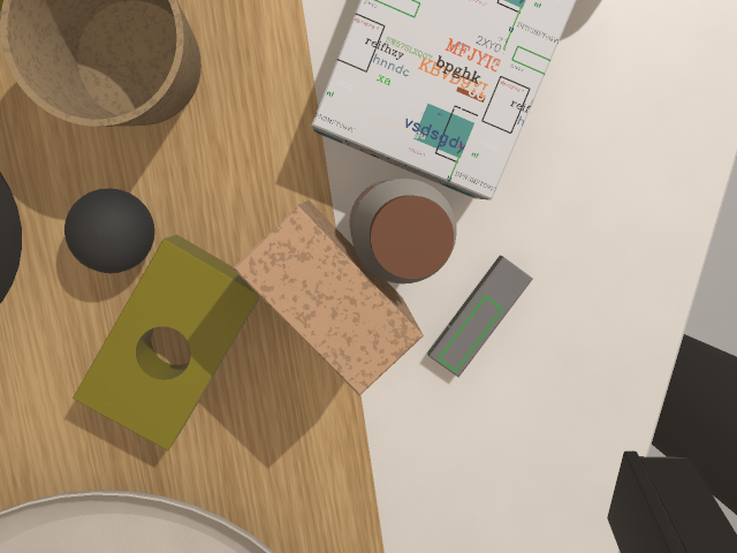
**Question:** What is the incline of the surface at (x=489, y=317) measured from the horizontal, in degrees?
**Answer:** 0

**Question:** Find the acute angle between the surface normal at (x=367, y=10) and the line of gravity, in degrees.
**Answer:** 0

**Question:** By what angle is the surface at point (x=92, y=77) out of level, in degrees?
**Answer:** 0

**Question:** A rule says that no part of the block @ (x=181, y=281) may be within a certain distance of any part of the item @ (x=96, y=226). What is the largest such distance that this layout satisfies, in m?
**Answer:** 0.004

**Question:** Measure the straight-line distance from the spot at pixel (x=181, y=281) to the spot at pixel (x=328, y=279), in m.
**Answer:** 0.096

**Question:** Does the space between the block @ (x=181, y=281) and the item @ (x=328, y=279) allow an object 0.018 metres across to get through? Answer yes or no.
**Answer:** No.

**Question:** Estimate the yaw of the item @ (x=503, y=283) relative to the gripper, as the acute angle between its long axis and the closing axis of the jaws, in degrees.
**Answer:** 55

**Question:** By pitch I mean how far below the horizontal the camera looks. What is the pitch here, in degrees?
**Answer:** 82

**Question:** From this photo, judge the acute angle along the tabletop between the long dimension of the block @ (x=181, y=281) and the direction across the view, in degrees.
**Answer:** 59

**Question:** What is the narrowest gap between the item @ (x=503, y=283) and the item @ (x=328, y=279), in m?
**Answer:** 0.028

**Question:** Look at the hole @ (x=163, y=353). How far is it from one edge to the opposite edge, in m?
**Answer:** 0.026

